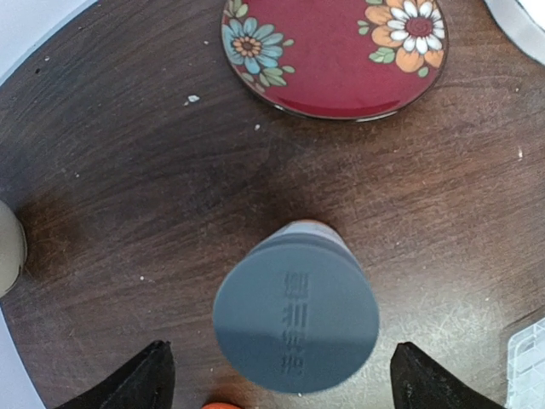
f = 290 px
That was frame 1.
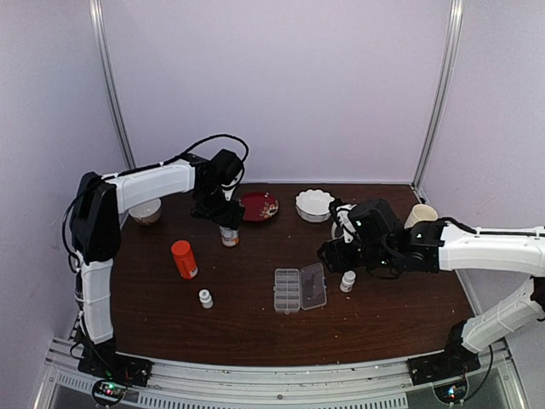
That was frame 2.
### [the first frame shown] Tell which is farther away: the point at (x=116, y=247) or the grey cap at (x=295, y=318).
the point at (x=116, y=247)

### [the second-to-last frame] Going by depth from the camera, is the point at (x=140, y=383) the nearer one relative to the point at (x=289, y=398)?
yep

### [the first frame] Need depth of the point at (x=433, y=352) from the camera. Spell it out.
eighteen centimetres

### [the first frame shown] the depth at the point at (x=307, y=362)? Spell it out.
eight centimetres

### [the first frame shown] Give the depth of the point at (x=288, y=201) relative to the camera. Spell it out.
nineteen centimetres

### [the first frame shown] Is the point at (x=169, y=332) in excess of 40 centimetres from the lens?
nope

